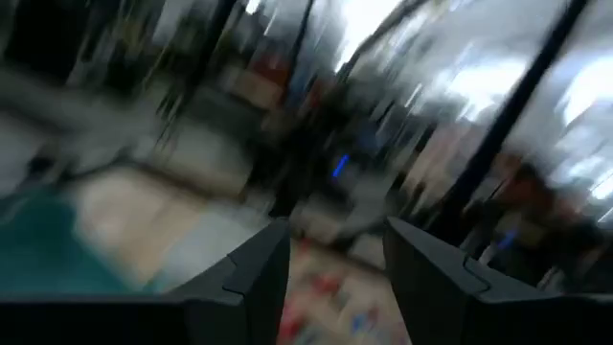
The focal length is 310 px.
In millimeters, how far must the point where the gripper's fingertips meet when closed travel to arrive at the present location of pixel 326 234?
674

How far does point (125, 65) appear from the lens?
3538 millimetres

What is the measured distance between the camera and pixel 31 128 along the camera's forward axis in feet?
7.808

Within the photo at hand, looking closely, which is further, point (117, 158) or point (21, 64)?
point (21, 64)

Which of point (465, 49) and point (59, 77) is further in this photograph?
point (59, 77)

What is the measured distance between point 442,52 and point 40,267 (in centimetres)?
204.3

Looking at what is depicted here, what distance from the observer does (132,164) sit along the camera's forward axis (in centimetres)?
67.6

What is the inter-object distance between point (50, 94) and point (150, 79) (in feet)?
3.180

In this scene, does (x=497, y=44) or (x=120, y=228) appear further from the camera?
(x=497, y=44)

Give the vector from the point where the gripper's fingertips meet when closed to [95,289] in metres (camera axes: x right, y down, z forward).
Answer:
(-0.257, 0.113, 0.245)

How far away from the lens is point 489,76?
1860 millimetres

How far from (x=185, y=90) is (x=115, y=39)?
3.162 meters

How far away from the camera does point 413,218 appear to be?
0.723 metres

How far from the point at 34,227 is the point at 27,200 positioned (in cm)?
3.6

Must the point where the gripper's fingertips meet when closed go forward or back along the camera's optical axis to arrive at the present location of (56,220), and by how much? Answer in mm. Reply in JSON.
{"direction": "forward", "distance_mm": 262}

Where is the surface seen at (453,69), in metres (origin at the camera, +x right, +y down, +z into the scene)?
(0.875, -0.641, 1.869)

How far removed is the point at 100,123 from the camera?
3.044 m

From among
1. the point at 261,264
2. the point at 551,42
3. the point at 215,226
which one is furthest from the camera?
the point at 551,42

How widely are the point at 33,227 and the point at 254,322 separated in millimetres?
432

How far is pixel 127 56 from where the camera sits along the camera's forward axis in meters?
3.503

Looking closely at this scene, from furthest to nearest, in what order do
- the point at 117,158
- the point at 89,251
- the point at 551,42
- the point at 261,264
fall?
the point at 551,42
the point at 117,158
the point at 89,251
the point at 261,264

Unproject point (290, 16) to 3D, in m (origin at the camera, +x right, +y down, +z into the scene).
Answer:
(-0.105, -0.904, 1.761)

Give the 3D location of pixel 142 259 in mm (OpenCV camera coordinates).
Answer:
(-243, 122, 449)

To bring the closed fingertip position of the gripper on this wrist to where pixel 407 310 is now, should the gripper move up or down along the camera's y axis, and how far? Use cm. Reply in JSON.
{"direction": "down", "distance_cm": 1.8}

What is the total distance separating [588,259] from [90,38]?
483.0cm

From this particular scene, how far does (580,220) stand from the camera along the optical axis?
1.942 metres

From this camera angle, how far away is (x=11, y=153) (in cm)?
198.7
